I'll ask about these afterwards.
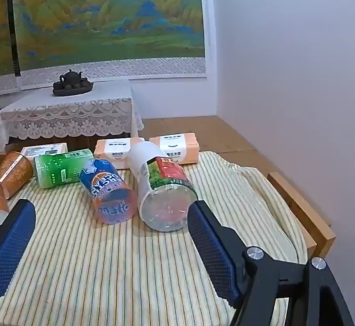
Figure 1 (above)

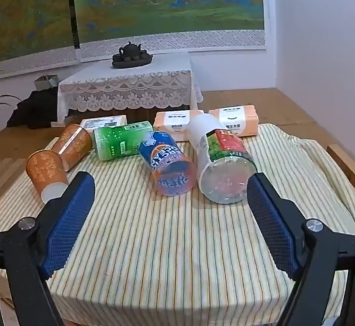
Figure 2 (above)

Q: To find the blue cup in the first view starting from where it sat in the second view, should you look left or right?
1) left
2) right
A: 1)
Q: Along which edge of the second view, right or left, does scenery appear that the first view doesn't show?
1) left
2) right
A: 1)
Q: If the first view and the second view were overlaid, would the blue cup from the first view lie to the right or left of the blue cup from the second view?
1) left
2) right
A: 1)
